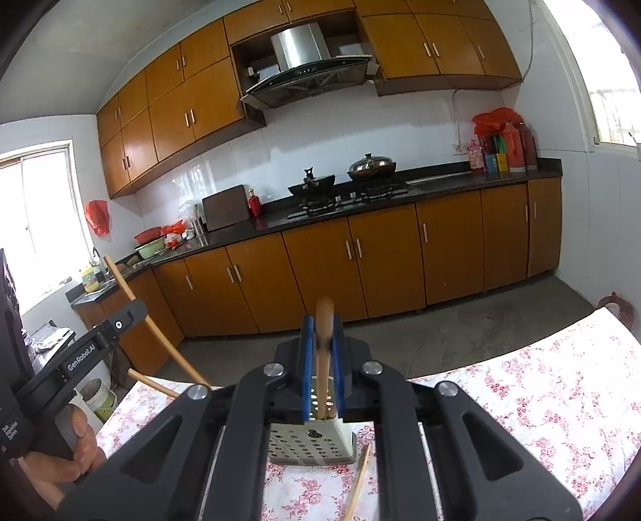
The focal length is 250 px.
**Question:** Compute the depth of the blurred chopstick at (324,361) in camera coordinates. (in m) Just the number.
**Answer:** 0.11

**Question:** What depth would a depth sensor at the camera report for pixel (370,303)? (in m) Just the number.
**Answer:** 1.46

**Question:** Depth reading at pixel (255,309)? (in m) Just the number.
**Answer:** 1.58

**Question:** Estimate depth: pixel (344,213). (in m) Just the number.
**Answer:** 1.28

**Question:** Can you estimate how far the blurred chopstick at (324,361) is from pixel (340,132)? (in m) Just the number.
**Answer:** 1.81

